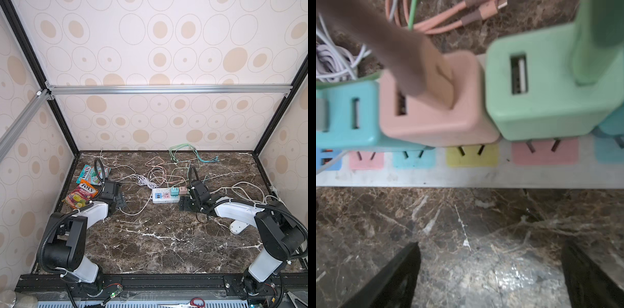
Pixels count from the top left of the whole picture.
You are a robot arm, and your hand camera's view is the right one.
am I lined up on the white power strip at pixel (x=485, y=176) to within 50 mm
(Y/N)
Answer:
Y.
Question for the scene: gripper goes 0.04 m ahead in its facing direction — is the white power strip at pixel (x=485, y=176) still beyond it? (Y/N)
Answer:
N.
